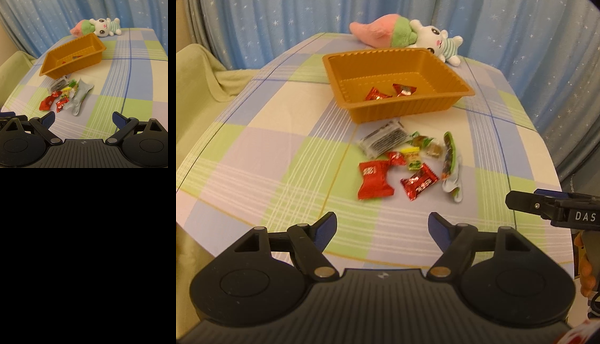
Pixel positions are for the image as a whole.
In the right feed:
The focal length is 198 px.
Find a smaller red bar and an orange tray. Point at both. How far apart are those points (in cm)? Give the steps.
Smaller red bar: pixel (419, 182), depth ≈ 27.5 cm
Orange tray: pixel (409, 109), depth ≈ 35.5 cm
Gap across the image ≈ 13.1 cm
Depth gap = 35.5 - 27.5 = 8.0 cm
Distance = sqrt(gap across the image^2 + depth gap^2) = sqrt(13.1^2 + 8.0^2) = 15.3 cm
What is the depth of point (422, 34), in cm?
50.4
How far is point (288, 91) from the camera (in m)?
0.400
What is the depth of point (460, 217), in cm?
26.0
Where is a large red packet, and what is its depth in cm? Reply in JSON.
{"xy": [373, 182], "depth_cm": 25.6}
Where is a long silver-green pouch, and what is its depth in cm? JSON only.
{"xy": [450, 161], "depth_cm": 28.3}
